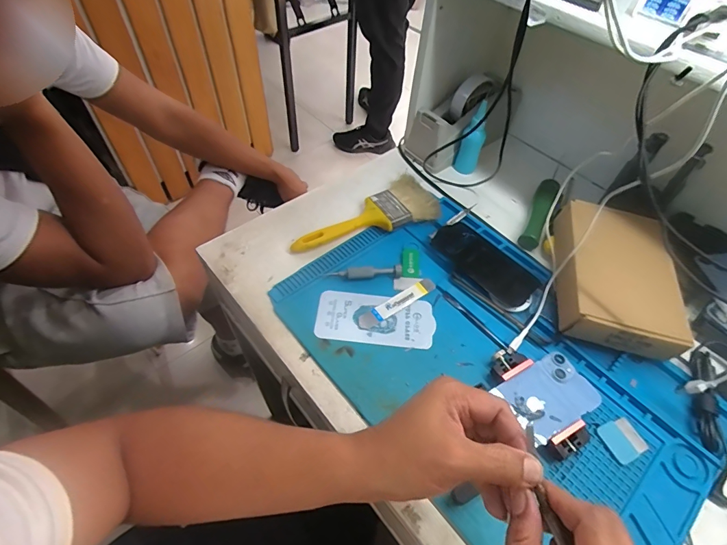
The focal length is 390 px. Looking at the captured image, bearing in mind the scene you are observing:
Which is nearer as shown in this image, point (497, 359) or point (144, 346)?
point (497, 359)

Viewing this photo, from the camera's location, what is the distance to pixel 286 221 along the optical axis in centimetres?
60.3

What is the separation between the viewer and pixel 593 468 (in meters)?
0.403

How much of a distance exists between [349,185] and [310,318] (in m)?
0.262

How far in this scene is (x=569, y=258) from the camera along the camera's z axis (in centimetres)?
48.0

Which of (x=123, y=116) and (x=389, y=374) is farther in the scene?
(x=123, y=116)

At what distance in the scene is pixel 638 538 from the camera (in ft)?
1.201

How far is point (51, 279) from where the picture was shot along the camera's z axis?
21.51 inches

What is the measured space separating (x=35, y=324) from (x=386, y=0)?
135.4cm

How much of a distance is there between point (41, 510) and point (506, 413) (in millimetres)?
320

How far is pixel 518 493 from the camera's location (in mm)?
275

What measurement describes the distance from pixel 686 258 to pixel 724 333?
4.33 inches

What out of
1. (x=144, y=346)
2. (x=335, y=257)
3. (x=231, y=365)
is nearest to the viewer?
(x=335, y=257)

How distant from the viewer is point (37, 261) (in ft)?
1.693

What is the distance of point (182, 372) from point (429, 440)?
1.203 m

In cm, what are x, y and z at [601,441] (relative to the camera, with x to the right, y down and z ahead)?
(25.4, 18.0, 41.7)

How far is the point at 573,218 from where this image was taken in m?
0.513

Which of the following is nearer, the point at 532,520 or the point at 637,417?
the point at 532,520

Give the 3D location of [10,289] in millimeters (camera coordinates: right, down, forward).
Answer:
(-573, 28, 635)

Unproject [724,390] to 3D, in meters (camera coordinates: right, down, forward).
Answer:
(0.405, 0.133, 0.439)

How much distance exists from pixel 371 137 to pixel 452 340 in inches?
58.73

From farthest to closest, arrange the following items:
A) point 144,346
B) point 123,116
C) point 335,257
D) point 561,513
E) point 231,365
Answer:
point 231,365 → point 123,116 → point 144,346 → point 335,257 → point 561,513

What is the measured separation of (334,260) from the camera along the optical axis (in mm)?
549
